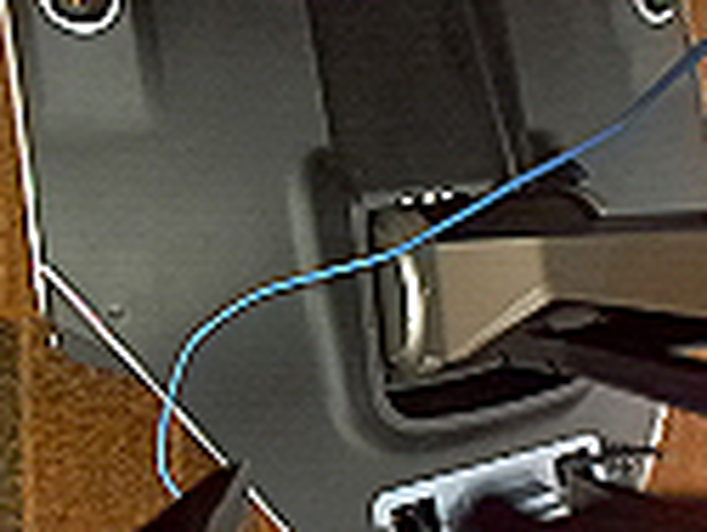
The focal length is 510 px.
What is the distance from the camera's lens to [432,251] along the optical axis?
33.0cm

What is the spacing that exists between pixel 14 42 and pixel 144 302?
0.21m

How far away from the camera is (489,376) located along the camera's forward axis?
0.46 m

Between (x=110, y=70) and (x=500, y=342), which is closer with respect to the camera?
(x=500, y=342)

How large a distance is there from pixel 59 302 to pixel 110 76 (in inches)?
6.86

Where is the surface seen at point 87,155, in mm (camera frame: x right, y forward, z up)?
(-200, 373, 83)

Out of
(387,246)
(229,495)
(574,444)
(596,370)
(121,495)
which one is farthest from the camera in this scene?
(121,495)

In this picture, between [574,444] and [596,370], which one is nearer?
[596,370]

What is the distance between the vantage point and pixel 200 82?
397 millimetres

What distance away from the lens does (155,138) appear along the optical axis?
1.269 ft

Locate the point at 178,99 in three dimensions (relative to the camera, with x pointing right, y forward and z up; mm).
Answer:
(-137, 392, 130)

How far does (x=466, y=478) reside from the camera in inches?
17.13

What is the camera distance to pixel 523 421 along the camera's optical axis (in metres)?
0.46

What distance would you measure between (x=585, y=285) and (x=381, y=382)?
0.611 ft

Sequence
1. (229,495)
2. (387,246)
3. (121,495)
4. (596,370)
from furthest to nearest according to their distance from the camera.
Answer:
1. (121,495)
2. (387,246)
3. (596,370)
4. (229,495)

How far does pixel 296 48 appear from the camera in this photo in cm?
41.8

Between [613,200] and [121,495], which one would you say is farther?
[121,495]

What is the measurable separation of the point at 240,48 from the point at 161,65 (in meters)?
0.06

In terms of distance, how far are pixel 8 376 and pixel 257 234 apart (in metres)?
0.43

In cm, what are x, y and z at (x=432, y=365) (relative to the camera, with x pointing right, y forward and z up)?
(5.3, 35.4, -6.8)

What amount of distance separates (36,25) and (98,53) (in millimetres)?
46

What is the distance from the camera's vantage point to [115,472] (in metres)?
0.65

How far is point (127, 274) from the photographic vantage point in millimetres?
381
